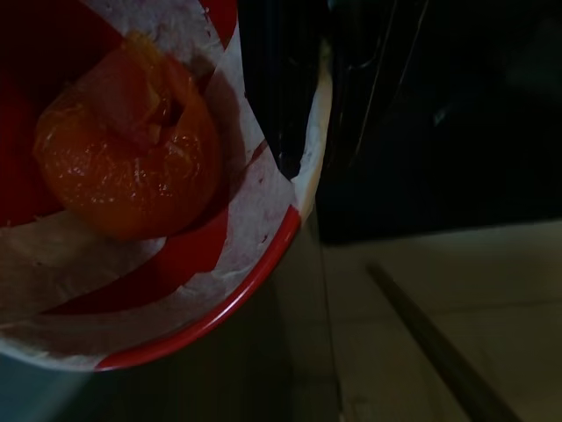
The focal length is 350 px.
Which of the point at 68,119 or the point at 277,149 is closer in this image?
the point at 277,149

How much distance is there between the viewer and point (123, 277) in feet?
0.583

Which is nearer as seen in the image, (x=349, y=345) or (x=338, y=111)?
(x=338, y=111)

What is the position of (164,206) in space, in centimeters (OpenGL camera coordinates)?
(-4.9, 0.5, -14.8)

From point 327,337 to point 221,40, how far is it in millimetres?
749

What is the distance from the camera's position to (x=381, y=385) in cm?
83.8

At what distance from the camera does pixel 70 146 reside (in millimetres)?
145

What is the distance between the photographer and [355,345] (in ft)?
2.665

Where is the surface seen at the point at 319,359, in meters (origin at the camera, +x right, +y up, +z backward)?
(0.091, -0.337, -0.825)

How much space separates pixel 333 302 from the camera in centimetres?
78.3

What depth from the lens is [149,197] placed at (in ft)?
0.477

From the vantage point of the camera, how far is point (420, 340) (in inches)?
19.21

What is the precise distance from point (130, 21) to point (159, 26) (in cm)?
1.6

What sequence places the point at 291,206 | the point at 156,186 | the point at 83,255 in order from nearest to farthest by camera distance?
the point at 291,206 < the point at 156,186 < the point at 83,255

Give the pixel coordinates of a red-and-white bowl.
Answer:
(212, 289)

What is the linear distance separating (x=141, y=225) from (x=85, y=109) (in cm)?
5.7

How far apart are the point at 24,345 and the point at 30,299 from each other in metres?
0.041

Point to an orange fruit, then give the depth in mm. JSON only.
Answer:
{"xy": [123, 167], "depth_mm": 145}

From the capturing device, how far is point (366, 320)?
793 mm
